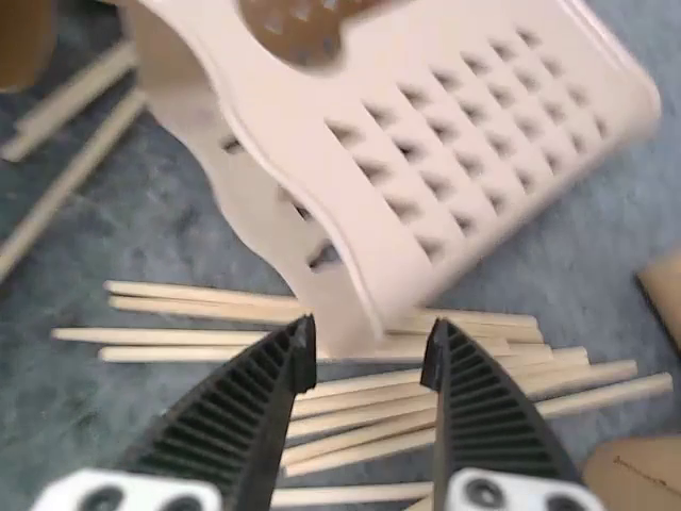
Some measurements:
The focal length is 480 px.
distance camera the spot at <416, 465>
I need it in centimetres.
20.4

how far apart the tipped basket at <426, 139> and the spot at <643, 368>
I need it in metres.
0.173

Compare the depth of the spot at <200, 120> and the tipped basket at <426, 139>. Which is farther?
spot at <200, 120>

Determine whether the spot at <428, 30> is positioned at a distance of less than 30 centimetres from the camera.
Yes.

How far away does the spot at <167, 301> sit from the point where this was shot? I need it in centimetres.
20.0

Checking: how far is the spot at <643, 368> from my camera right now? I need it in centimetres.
23.8

